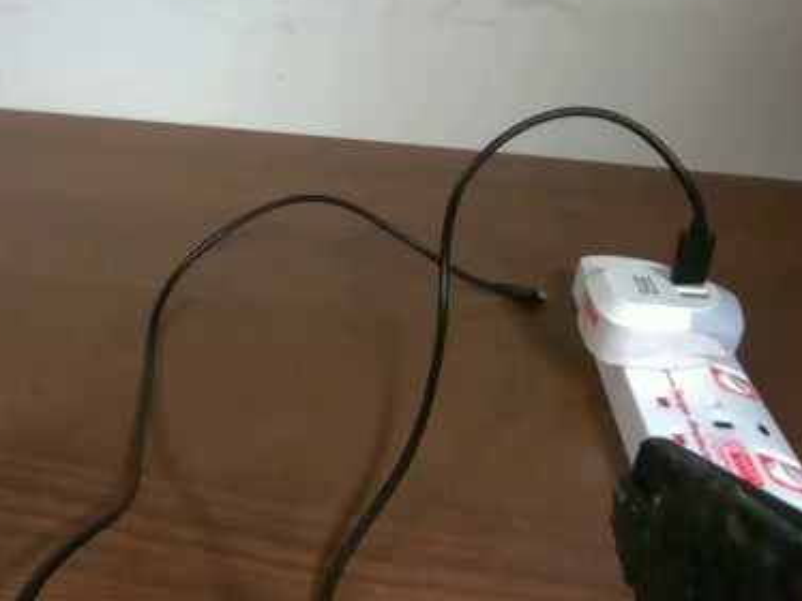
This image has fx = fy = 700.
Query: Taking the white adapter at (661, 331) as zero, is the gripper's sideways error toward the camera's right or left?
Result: Left.
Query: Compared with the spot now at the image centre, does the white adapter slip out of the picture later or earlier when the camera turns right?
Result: Later.
